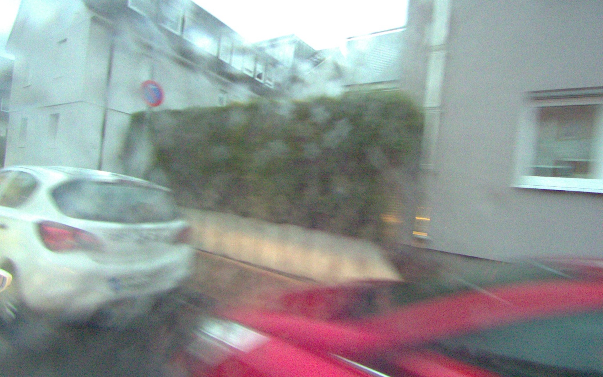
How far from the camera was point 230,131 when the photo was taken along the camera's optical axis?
5.55m

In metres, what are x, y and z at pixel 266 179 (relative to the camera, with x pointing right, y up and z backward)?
(-0.60, 0.28, -5.15)

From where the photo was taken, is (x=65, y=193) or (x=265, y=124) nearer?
(x=65, y=193)

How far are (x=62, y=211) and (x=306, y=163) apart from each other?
3.02 meters

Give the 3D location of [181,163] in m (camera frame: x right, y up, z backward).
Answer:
(-2.46, 0.66, -6.30)

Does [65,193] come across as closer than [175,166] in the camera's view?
Yes

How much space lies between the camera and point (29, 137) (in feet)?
43.5

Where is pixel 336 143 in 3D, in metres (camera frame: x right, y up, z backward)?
(0.48, 0.74, -4.47)

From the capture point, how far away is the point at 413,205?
5.12m

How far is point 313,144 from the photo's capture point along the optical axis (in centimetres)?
465

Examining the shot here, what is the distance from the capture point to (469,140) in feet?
15.5

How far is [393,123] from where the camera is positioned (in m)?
4.15

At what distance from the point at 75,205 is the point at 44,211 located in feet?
0.75

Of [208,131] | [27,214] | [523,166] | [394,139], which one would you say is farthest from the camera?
[208,131]

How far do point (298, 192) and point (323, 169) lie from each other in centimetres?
57

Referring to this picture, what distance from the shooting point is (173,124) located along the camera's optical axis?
651cm

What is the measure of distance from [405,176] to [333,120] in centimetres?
157

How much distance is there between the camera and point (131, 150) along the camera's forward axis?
24.1ft

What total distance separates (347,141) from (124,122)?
35.1 feet

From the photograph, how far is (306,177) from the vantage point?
4.77m

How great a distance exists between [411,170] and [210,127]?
370 centimetres

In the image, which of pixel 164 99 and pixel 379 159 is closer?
pixel 379 159

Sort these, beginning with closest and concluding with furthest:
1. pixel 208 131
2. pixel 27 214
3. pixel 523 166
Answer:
pixel 27 214
pixel 523 166
pixel 208 131
